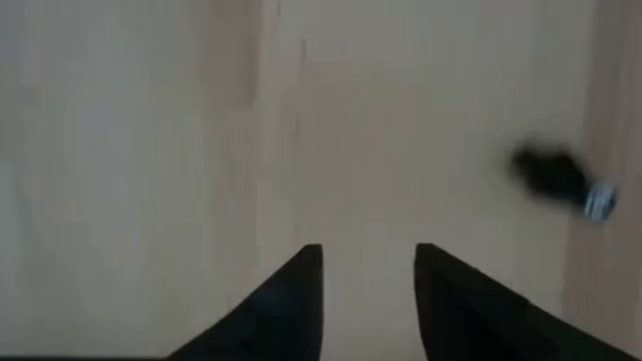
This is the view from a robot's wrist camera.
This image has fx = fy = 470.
### What distance is the surface at (x=333, y=260) from the camera at?
6.6 in, roughly.

### Can you tell how far the surface at (x=632, y=305) is from the camera?
6.5 in or so.

### Is the surface at (x=391, y=212) less than 9 in out from the lens?
Yes

### If you measured straight from the surface at (x=632, y=305) to the surface at (x=479, y=168) with a ruler, what would you get?
About 3.0 in apart.

### How far is the surface at (x=479, y=168) from where the picture was taken?
It's 6.2 in away.

### Camera distance of the surface at (x=486, y=53)?
Estimated at 6.0 in.

### Can you tell how far the surface at (x=563, y=175) is from the camera?
It's roughly 6.0 in from the lens.

### What's the distance from my viewpoint to the surface at (x=513, y=218)?
It's about 6.3 in away.

